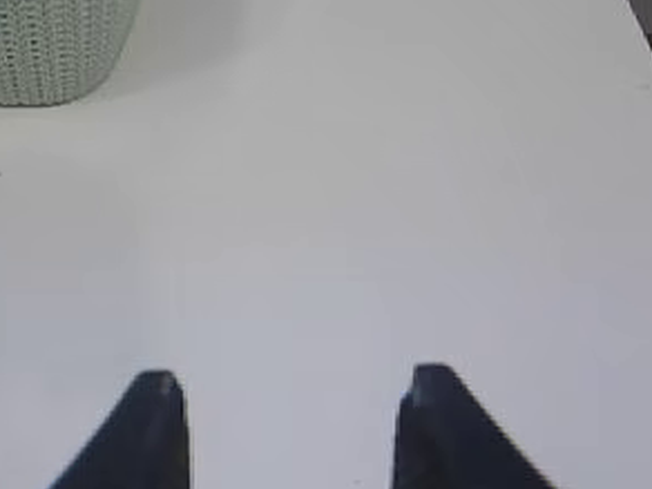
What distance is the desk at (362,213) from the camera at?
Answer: 47.1 centimetres
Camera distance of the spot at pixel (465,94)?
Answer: 52.3 centimetres
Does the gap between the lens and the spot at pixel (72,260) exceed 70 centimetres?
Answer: No
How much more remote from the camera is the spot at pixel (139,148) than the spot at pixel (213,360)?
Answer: 6.3 centimetres
